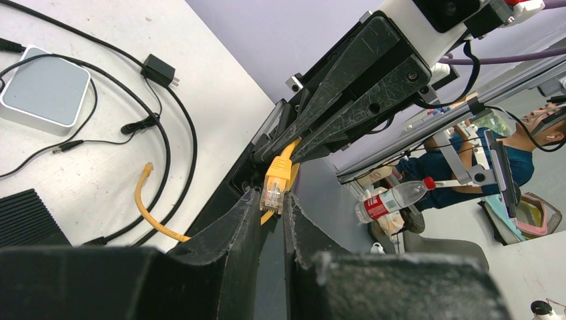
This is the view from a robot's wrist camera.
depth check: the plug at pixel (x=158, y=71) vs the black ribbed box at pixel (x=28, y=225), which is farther the plug
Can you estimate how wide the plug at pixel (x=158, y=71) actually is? around 4.1cm
